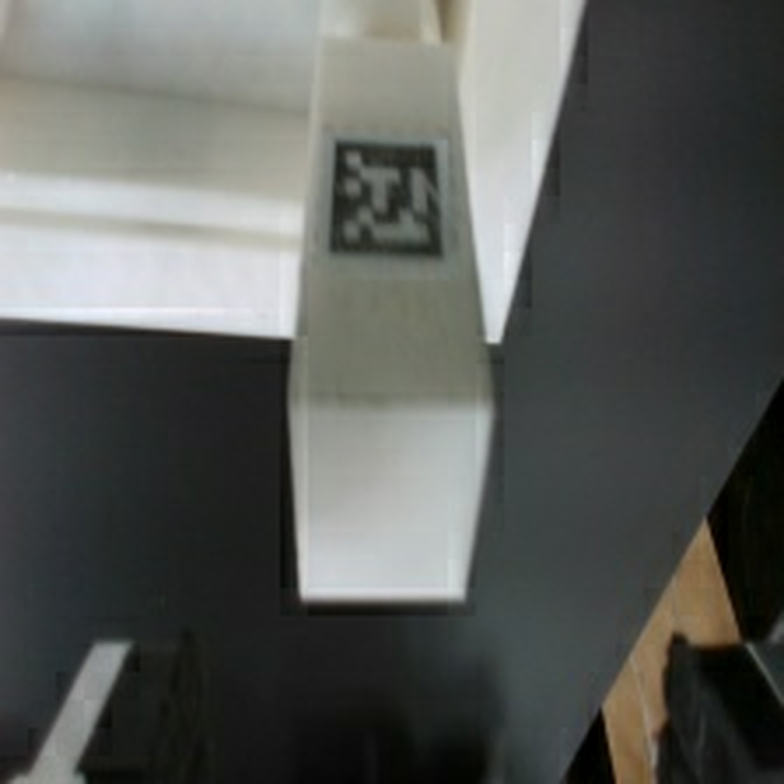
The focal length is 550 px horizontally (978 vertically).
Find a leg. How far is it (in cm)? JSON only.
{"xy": [386, 386], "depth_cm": 8.5}
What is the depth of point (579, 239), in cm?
20.3
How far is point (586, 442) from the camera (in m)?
0.255
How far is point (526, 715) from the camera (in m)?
0.383
